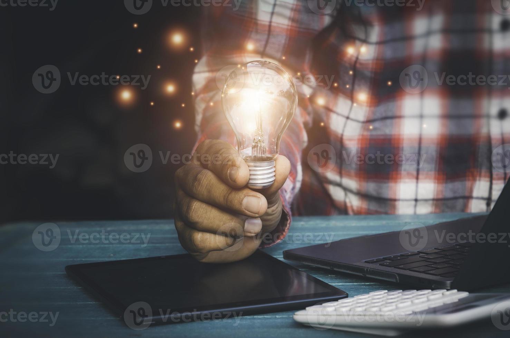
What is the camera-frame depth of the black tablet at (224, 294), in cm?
89.1
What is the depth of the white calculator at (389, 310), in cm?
82.4
